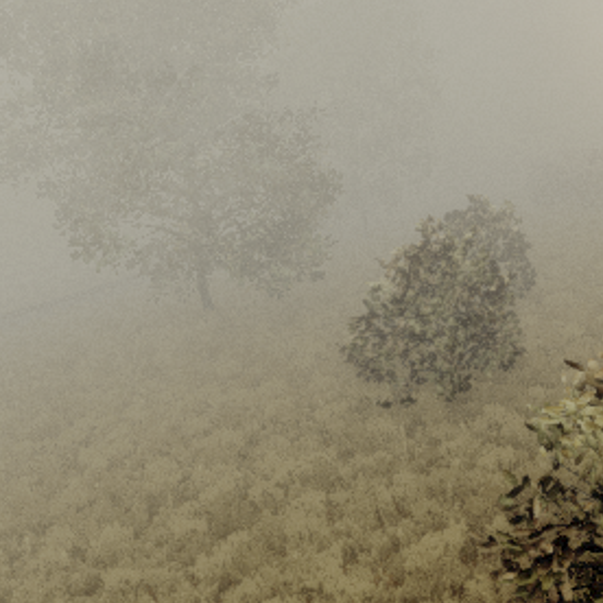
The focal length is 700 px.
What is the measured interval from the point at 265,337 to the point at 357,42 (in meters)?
27.6

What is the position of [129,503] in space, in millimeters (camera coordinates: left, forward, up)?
(2869, 13401, -3449)

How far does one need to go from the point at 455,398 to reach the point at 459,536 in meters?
4.96

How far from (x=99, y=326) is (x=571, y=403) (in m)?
30.9

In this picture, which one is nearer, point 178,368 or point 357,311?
point 178,368

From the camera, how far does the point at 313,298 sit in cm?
2991

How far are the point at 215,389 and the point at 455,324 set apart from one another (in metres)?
7.82

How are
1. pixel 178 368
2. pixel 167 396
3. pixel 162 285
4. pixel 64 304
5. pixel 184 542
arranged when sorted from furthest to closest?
pixel 64 304, pixel 162 285, pixel 178 368, pixel 167 396, pixel 184 542

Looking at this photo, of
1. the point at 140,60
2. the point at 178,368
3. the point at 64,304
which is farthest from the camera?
the point at 64,304

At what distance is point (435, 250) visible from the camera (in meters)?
14.1

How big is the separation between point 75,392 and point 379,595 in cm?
1496

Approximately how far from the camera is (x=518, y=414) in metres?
12.3

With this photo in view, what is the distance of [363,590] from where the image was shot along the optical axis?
8269 mm

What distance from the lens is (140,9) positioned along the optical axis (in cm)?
2639

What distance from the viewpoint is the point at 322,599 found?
8.52m

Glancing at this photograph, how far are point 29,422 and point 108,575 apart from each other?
10874mm

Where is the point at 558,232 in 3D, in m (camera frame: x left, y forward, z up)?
(-12.22, 31.54, 3.28)

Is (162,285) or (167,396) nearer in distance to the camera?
(167,396)

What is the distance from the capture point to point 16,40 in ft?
83.3

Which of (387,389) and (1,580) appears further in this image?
(387,389)

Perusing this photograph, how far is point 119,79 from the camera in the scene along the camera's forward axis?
22999 millimetres

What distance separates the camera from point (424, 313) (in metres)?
12.7
